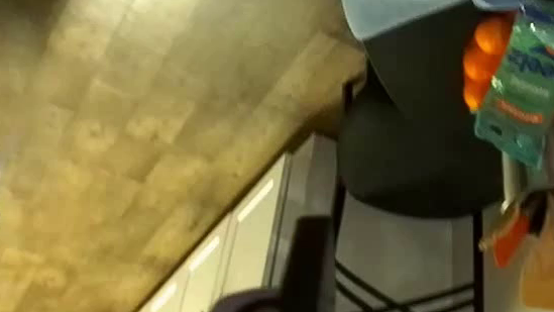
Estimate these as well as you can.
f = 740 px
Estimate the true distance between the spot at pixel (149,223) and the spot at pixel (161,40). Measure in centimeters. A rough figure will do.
133 cm

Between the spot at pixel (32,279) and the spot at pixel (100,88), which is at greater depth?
The spot at pixel (32,279)

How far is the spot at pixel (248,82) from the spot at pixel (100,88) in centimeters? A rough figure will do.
54 cm

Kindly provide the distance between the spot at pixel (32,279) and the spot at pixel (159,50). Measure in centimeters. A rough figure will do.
241 cm

